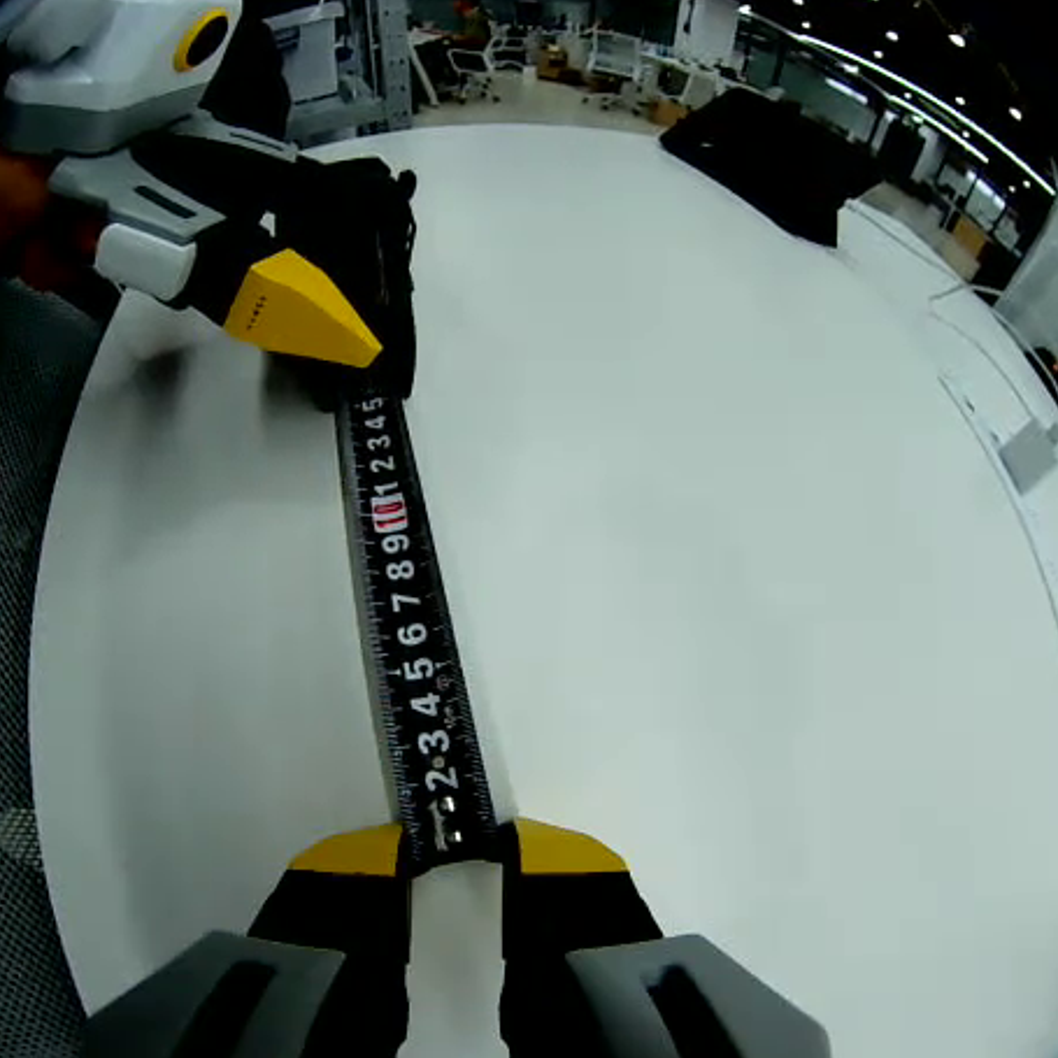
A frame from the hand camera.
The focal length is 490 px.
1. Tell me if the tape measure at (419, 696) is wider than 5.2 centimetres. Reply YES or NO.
NO
